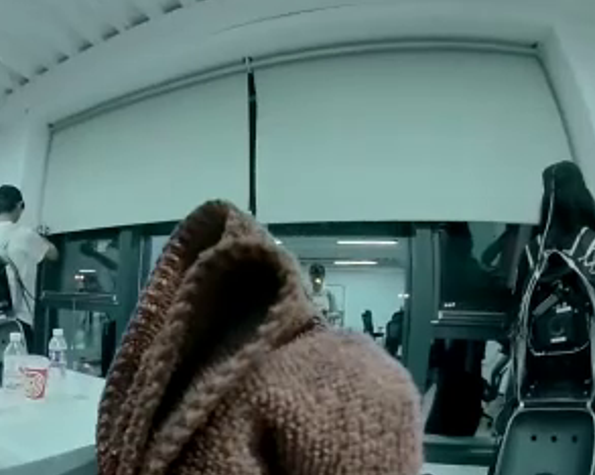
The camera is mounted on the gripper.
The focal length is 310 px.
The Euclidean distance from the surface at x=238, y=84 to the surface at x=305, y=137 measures 56 cm.
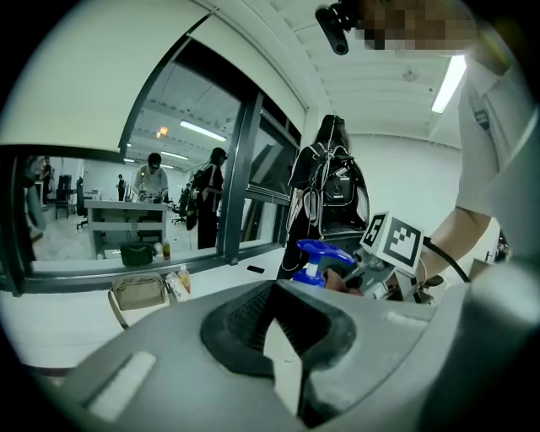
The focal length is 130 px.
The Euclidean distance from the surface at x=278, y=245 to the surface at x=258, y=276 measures 84 cm.
